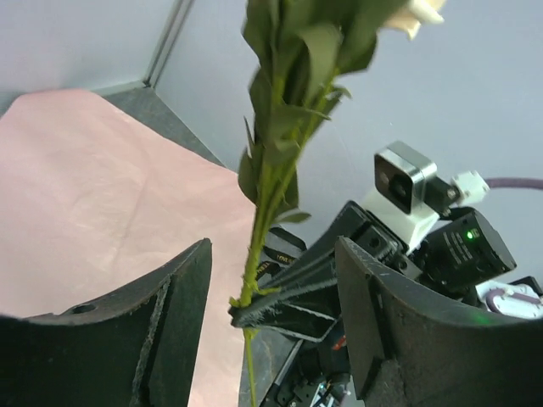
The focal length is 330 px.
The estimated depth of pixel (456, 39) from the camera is 22.4 in.
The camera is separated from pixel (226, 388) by 22.3 in.
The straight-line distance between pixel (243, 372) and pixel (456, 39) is 27.6 in.
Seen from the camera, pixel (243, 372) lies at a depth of 23.7 in.
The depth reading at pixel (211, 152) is 36.8 in.
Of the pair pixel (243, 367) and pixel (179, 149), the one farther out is pixel (179, 149).
